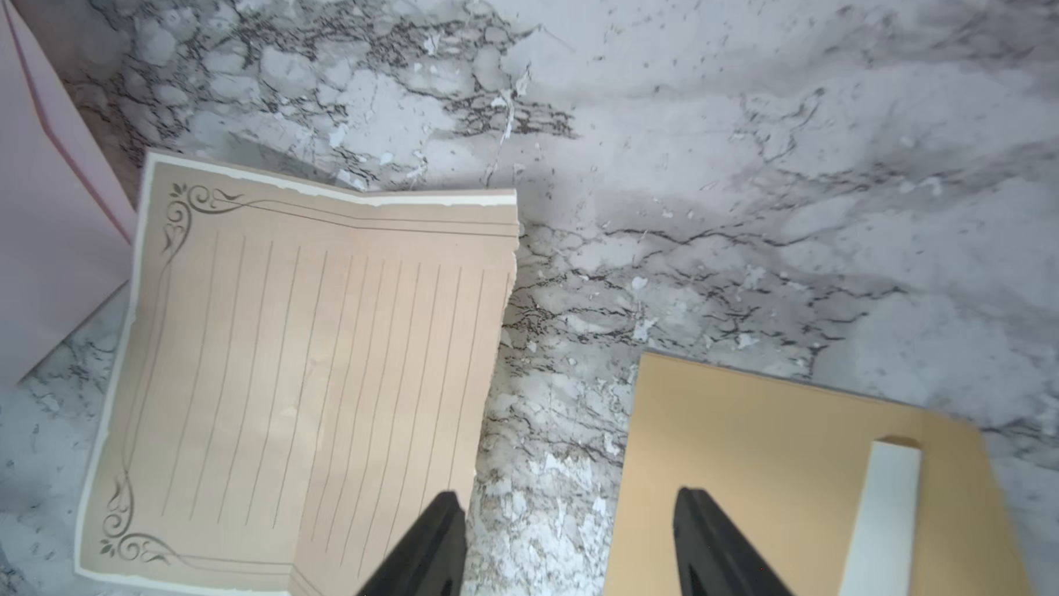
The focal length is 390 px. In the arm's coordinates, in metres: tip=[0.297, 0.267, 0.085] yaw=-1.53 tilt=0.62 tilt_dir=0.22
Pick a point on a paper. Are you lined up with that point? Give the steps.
Paper: at (308, 356)
Going straight down, the gripper lands at: (584, 447)
Gap right in the picture ~ -0.138 m
Gap up in the picture ~ 0.036 m
Picture right, in the arm's axes = (cos(yaw), sin(yaw)) = (cos(-1.53), sin(-1.53)) = (0.041, -0.999)
Picture up, in the arm's axes = (-sin(yaw), cos(yaw)) = (0.999, 0.041)
Move = gap right * picture right + gap up * picture up = -0.138 * (0.041, -0.999) + 0.036 * (0.999, 0.041) = (0.030, 0.139) m
New position = tip + move = (0.297, 0.267) + (0.030, 0.139) = (0.327, 0.406) m
Length of the move = sqrt(0.030**2 + 0.139**2) = 0.142 m
Lined up (within 0.02 m)? 0.142 >= 0.02, so no
